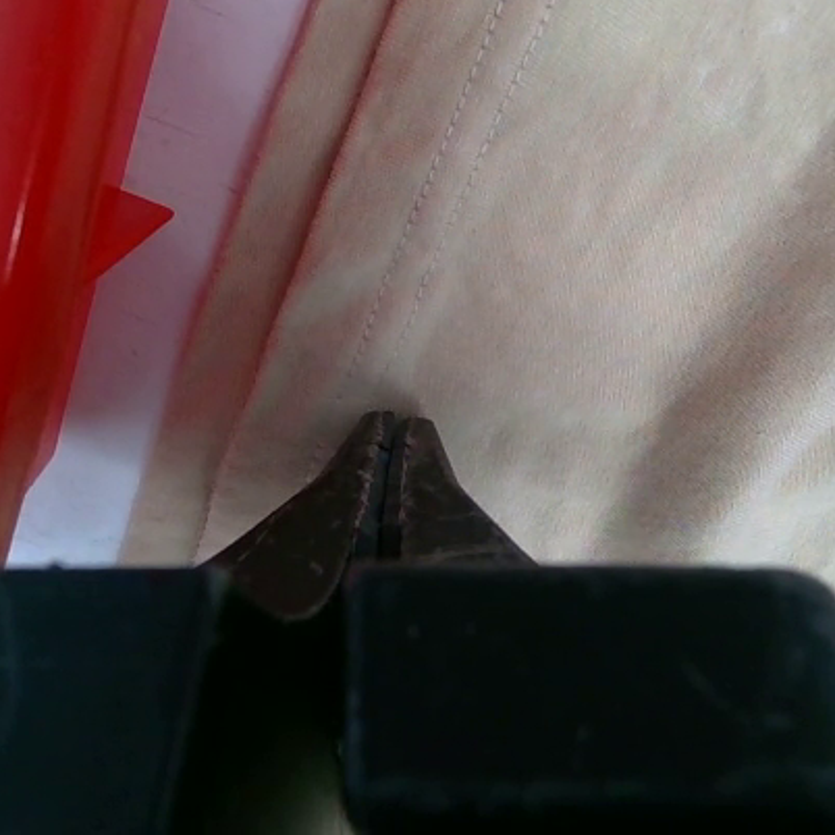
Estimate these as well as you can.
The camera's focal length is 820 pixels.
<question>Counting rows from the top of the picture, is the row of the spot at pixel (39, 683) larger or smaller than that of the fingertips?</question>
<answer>larger</answer>
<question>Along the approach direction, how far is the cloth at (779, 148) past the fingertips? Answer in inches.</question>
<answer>1.2 in</answer>
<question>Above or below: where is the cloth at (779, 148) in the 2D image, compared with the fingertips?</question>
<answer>above</answer>
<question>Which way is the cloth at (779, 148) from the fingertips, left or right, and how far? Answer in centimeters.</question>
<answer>right: 6.4 cm</answer>
